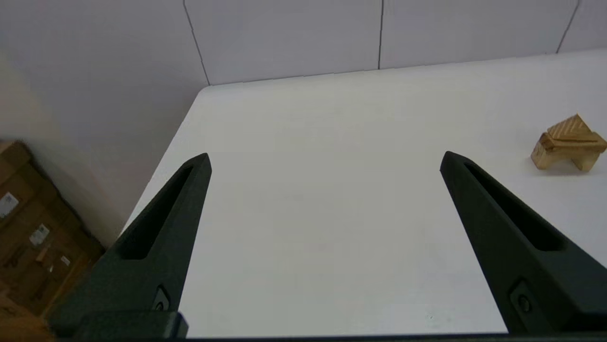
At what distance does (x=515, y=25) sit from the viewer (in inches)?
25.94

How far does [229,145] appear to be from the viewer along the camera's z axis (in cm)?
52.5

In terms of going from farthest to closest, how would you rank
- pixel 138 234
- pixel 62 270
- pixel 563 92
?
pixel 62 270 → pixel 563 92 → pixel 138 234

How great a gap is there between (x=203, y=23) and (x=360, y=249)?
22.51 inches

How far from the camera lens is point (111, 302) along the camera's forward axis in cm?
6.5

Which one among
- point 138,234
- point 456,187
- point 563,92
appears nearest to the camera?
point 138,234

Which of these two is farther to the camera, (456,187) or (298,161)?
(298,161)

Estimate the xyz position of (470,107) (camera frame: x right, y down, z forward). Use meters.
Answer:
(0.295, -0.123, 0.555)

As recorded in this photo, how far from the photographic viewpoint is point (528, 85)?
23.63 inches

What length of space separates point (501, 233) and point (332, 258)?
262 mm

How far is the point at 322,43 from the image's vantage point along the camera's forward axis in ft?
2.208

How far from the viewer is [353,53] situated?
2.261ft

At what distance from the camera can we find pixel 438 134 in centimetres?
49.7

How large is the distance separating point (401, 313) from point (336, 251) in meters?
0.093

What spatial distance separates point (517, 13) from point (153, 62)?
80.3cm

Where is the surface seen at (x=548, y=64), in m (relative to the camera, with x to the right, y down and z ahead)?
(0.527, -0.242, 0.664)

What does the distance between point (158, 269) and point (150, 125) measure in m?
0.837

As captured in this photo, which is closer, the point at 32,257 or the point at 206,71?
the point at 206,71

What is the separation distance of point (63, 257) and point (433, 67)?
4.306 ft

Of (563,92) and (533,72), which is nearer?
(563,92)

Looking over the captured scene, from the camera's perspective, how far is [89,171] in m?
0.939

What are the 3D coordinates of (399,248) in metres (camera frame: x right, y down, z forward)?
(0.102, 0.082, 0.339)

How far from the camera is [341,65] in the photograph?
70.8cm
